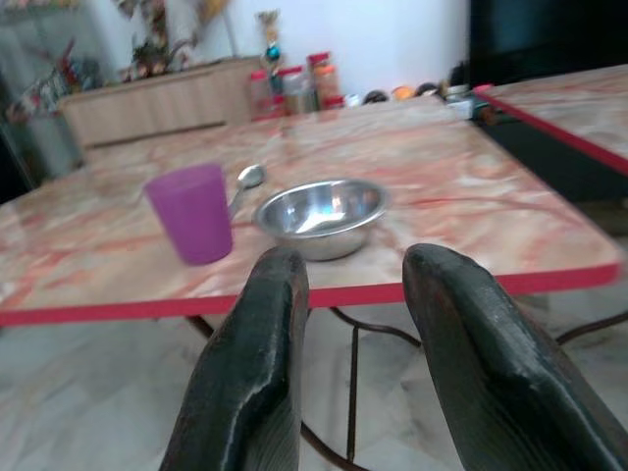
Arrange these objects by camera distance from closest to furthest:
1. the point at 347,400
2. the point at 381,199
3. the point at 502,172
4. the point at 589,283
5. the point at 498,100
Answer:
1. the point at 589,283
2. the point at 381,199
3. the point at 502,172
4. the point at 498,100
5. the point at 347,400

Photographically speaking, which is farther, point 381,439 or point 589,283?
point 381,439

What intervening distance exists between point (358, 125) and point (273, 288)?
2.734ft

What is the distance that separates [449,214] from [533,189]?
10.3 cm

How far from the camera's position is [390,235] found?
38.0 centimetres

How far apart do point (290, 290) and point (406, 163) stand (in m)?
0.526

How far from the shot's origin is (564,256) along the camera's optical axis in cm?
30.3

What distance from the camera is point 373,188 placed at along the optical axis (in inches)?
15.13

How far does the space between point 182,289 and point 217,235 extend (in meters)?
0.060

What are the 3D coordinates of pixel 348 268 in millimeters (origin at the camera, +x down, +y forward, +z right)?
(30, 339, 31)

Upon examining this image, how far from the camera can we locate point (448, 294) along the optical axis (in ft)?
0.238

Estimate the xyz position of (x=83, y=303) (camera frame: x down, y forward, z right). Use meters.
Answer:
(0.065, 0.368, -0.213)

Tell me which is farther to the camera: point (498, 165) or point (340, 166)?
point (340, 166)

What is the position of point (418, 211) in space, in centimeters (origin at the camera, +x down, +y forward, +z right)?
(-2.3, 41.6, 11.1)

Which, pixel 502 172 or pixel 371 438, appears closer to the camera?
pixel 502 172

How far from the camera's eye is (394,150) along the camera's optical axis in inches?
24.98

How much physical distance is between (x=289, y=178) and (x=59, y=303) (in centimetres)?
33.9

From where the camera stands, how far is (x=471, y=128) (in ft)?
2.257

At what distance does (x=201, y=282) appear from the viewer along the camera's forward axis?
1.200 ft

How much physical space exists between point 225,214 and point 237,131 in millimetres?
703

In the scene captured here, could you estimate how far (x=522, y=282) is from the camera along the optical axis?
0.295 metres

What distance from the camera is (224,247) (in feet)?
1.293

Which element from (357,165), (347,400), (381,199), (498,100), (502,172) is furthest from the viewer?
(347,400)
